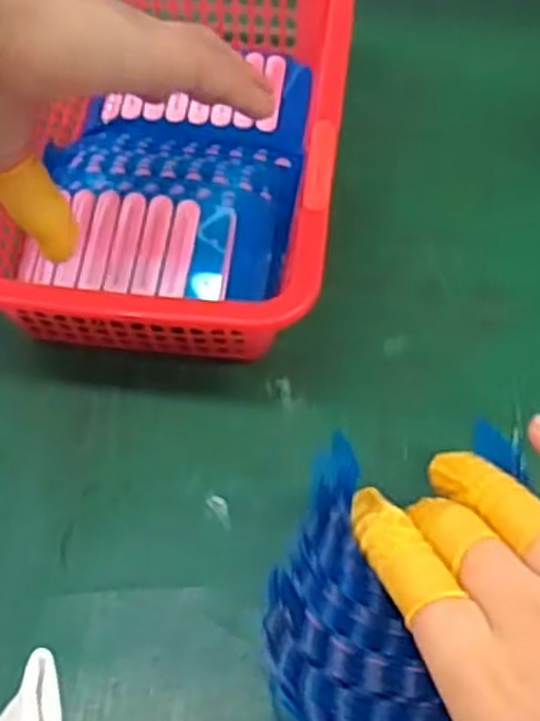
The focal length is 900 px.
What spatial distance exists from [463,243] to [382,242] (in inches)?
1.56

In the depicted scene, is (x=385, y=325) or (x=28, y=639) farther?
(x=385, y=325)

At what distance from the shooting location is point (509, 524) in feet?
0.94

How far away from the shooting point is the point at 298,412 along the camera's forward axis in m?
0.39

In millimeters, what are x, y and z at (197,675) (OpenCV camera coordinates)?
(-27, 118, 334)

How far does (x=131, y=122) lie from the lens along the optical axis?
464 millimetres

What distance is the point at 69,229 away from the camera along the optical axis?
0.35 metres

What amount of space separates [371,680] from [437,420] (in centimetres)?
13.9

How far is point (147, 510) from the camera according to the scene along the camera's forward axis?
14.59 inches

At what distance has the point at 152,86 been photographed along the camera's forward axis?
0.30 metres

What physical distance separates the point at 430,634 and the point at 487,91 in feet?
1.09

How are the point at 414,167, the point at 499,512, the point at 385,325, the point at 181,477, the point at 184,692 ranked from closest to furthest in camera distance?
the point at 499,512 → the point at 184,692 → the point at 181,477 → the point at 385,325 → the point at 414,167

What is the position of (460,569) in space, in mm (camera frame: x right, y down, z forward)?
(59, 65, 279)

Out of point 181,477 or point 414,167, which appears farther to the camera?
point 414,167

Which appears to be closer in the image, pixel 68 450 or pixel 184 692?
pixel 184 692

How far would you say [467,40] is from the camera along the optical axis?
1.731 ft

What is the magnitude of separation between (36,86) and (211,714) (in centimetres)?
22.5

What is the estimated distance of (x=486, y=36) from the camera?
0.53 m

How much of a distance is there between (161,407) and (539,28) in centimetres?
33.7

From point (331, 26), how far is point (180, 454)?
0.22 metres

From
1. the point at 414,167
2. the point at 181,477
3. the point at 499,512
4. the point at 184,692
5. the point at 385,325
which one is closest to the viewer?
the point at 499,512

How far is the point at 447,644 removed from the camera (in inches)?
10.27

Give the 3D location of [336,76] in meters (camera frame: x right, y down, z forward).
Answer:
(0.031, -0.132, 0.419)
